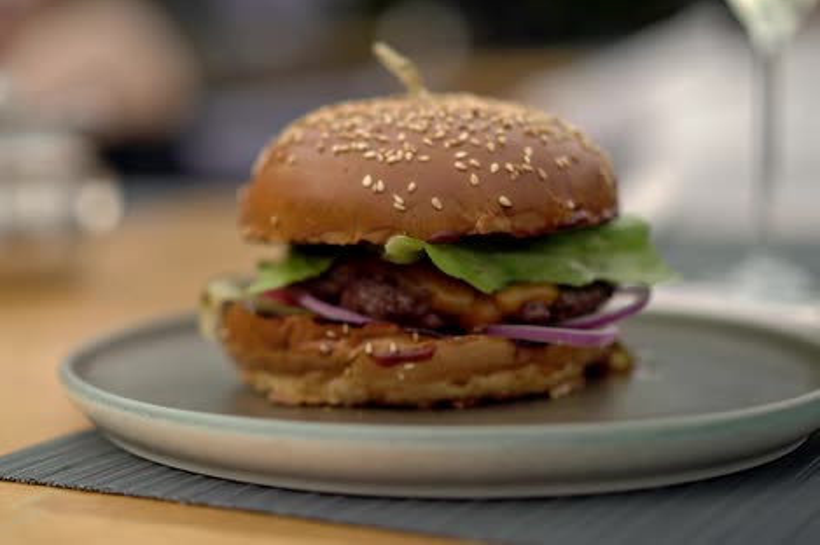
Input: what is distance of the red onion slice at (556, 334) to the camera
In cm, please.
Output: 53.4 cm
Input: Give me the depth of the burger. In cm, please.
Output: 52.0 cm
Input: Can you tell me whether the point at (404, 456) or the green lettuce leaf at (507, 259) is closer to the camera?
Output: the point at (404, 456)
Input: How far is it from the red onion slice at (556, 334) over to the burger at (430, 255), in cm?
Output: 4.4 cm
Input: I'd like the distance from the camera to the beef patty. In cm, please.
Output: 53.4 cm
